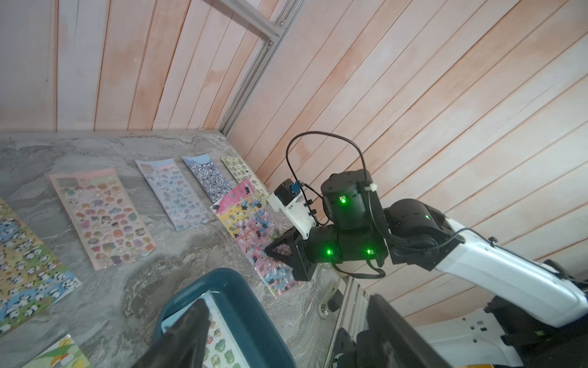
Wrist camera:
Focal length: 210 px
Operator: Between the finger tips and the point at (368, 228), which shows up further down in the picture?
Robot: The finger tips.
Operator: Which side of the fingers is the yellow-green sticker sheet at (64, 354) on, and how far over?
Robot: 28.0 cm to the left.
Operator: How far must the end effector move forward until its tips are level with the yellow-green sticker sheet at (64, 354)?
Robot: Roughly 7.8 cm.
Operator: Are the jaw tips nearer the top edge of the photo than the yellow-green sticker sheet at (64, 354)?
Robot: Yes.
